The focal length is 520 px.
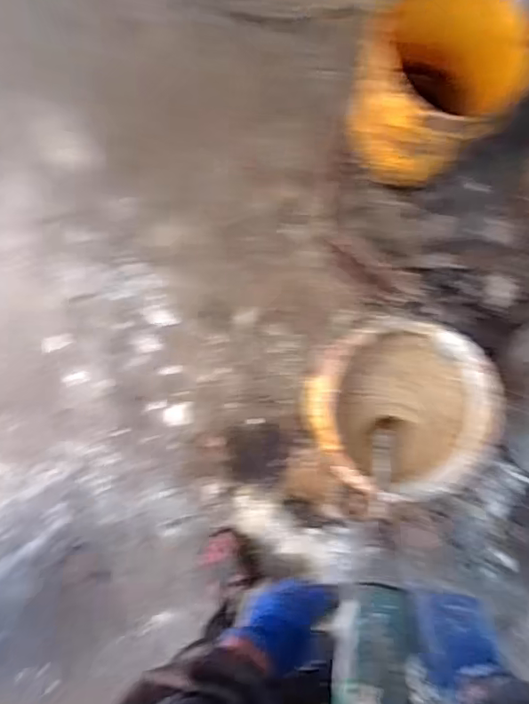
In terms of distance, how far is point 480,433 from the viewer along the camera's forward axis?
2.959 ft

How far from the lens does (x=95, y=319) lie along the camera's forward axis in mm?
1201

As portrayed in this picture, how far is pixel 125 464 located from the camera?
1.192 metres

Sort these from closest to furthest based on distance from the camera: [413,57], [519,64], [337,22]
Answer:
[519,64] < [413,57] < [337,22]

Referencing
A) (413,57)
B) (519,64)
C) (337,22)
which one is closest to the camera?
(519,64)

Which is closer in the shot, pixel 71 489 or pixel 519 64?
pixel 519 64

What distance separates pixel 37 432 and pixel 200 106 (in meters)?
0.898

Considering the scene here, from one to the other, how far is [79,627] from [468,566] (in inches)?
34.64

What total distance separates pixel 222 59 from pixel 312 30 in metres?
0.244

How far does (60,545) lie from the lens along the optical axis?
1.170 metres

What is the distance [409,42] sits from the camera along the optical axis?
43.27 inches

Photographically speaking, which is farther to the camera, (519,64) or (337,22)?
(337,22)

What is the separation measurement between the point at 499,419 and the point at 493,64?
2.323 ft

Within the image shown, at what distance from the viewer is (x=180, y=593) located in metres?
1.146

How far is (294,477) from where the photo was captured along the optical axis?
119.8cm

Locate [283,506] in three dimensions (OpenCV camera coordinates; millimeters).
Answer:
(45, 357, 1192)

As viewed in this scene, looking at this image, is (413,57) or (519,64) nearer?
(519,64)

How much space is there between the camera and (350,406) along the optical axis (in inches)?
36.79

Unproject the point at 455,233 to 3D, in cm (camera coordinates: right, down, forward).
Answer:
(46.2, -28.4, 122.7)

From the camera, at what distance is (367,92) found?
1022 millimetres

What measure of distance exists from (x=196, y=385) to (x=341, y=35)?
2.934ft

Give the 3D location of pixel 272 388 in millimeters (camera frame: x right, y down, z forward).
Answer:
(21, 84, 1187)

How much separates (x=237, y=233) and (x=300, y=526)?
2.358ft
